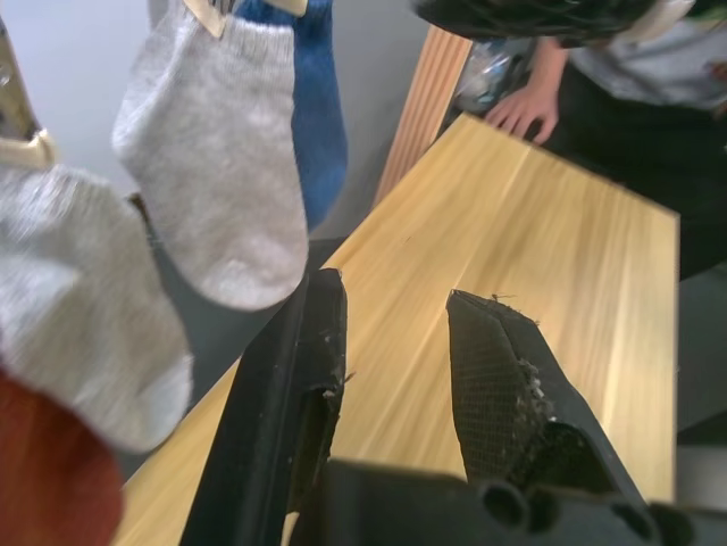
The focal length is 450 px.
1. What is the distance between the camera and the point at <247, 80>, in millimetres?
191
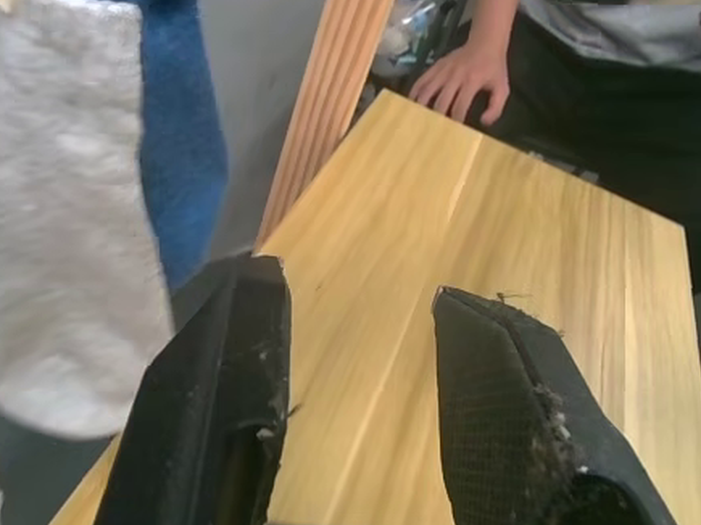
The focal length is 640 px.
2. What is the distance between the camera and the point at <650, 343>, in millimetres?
443
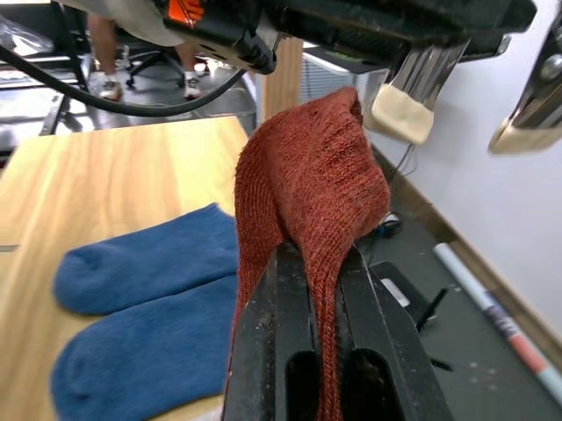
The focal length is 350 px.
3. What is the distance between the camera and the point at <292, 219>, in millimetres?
85
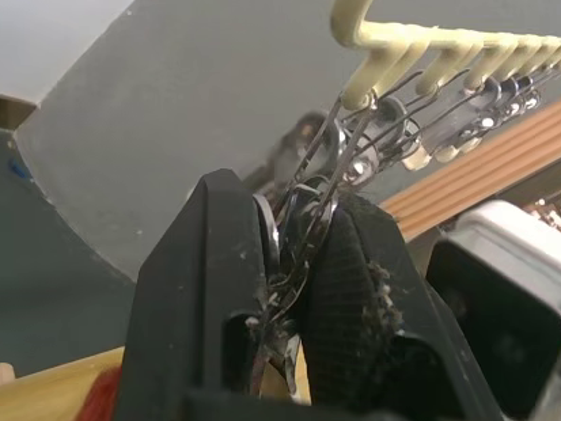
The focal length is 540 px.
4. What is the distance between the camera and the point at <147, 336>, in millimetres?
64
